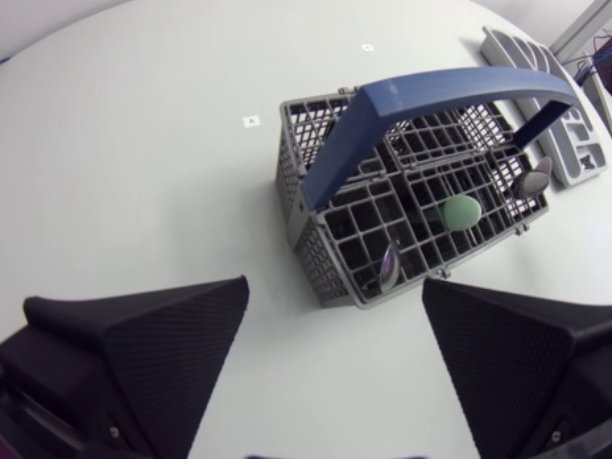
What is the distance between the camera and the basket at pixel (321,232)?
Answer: About 0.175 m
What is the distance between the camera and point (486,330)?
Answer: About 0.065 m
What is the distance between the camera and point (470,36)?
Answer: About 0.479 m
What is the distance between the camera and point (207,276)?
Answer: About 0.271 m
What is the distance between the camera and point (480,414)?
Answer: About 0.063 m
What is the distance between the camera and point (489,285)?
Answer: About 0.313 m
